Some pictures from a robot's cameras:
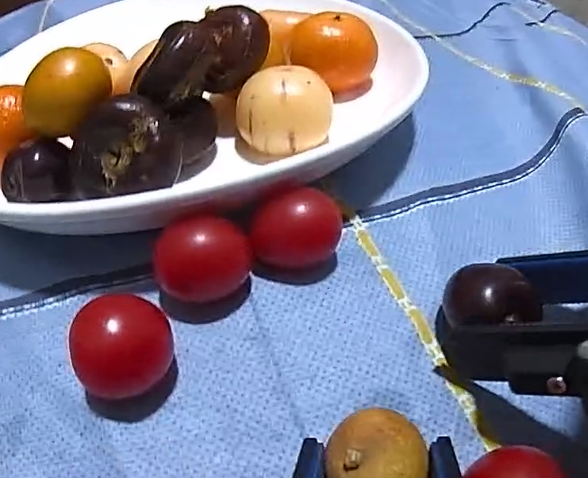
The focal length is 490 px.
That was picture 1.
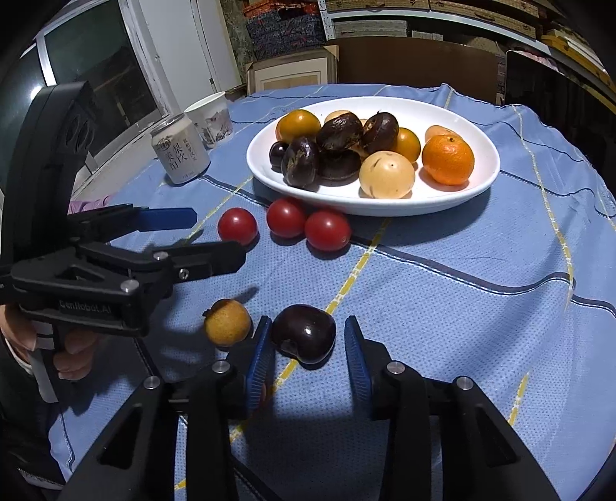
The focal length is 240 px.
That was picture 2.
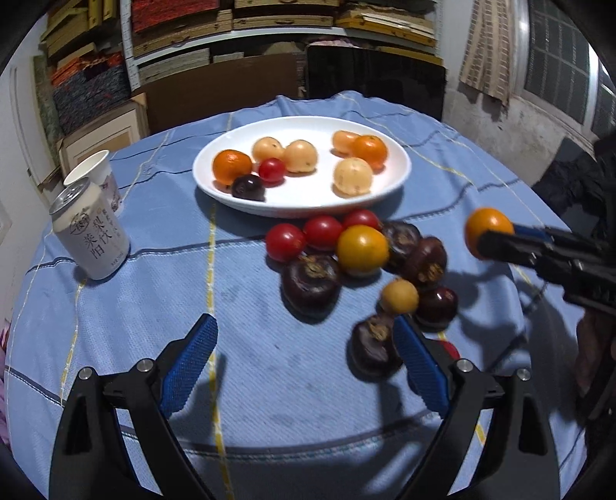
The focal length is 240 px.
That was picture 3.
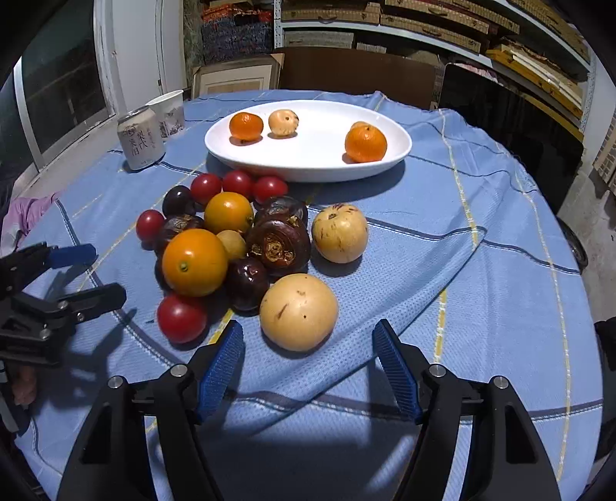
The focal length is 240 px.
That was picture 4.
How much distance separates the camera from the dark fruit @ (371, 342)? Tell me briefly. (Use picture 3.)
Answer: Close to 12.1cm.
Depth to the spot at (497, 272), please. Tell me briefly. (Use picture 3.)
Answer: Approximately 17.0cm.
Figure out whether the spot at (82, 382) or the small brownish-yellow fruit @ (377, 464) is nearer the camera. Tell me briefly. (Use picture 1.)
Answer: the small brownish-yellow fruit @ (377, 464)
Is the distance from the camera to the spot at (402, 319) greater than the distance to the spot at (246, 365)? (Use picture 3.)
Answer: no
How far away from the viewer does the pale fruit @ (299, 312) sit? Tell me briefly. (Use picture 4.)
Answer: Estimated at 11.4cm.
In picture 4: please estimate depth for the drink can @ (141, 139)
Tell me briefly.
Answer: Roughly 23.4cm.
